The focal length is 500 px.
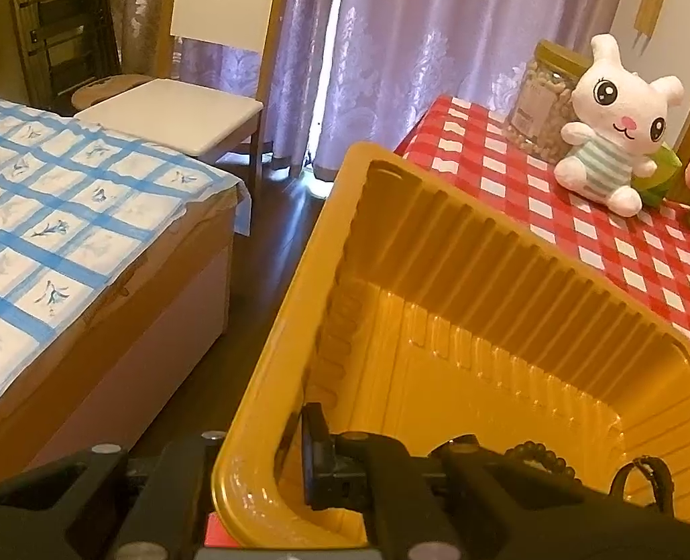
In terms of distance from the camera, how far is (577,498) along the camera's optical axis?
2.92 inches

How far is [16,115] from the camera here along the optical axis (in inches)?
38.06

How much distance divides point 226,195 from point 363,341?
27.93 inches

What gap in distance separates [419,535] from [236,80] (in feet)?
5.68

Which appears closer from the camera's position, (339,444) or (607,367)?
(339,444)

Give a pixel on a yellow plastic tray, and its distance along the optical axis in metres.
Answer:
[489,295], 0.289 metres

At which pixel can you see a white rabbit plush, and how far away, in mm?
(617, 128), 468 mm

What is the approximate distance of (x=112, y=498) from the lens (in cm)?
7.3

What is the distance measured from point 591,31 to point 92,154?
1341mm

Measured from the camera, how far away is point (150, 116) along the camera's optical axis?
3.837 ft

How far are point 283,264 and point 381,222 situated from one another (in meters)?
1.20

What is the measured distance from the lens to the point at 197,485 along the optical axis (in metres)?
0.08

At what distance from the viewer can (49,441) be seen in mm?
607

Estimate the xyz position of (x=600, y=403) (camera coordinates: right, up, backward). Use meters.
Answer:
(0.178, -0.083, -0.305)

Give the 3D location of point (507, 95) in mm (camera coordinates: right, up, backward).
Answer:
(519, 573, -1436)

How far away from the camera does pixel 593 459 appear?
0.890ft

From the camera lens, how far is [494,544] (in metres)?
0.07

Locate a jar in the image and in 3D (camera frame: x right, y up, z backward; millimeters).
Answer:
(546, 98), at (242, 214, -533)

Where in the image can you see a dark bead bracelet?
(542,457)

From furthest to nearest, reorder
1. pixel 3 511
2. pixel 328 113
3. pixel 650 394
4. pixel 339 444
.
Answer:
pixel 328 113
pixel 650 394
pixel 339 444
pixel 3 511

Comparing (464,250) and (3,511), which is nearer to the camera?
(3,511)
